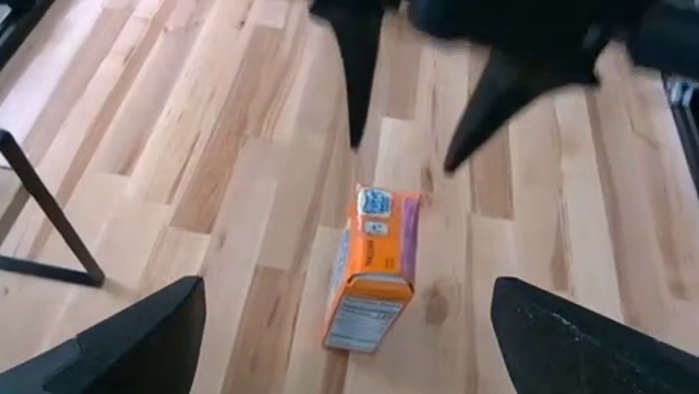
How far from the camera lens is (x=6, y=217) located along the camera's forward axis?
25.0 cm

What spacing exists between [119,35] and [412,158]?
36.1 cm

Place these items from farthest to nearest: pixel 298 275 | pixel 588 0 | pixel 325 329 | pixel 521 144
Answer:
1. pixel 521 144
2. pixel 298 275
3. pixel 325 329
4. pixel 588 0

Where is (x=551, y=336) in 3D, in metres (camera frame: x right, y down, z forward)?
(0.034, 0.024, 0.086)

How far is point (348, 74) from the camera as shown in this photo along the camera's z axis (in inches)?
8.57

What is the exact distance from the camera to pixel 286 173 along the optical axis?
0.469m

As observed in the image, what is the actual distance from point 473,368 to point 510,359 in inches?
12.11

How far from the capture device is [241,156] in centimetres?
47.4

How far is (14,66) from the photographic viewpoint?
50.7 centimetres

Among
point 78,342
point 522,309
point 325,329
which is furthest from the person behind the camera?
point 325,329

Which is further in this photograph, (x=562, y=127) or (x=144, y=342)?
(x=562, y=127)

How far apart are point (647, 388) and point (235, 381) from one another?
333 millimetres

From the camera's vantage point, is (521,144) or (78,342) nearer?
(78,342)

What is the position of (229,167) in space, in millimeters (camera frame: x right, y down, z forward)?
(-115, -28, 465)

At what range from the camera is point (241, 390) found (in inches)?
13.84

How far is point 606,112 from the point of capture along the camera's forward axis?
1.870 ft

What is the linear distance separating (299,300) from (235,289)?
2.09 inches

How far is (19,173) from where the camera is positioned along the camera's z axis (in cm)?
25.3

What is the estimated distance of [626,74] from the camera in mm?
614

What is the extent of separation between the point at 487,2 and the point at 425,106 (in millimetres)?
413

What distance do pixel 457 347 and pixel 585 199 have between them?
0.209 meters

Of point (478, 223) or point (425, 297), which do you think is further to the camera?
point (478, 223)

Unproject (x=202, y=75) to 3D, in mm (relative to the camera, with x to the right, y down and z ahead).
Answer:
(-161, -132, 531)
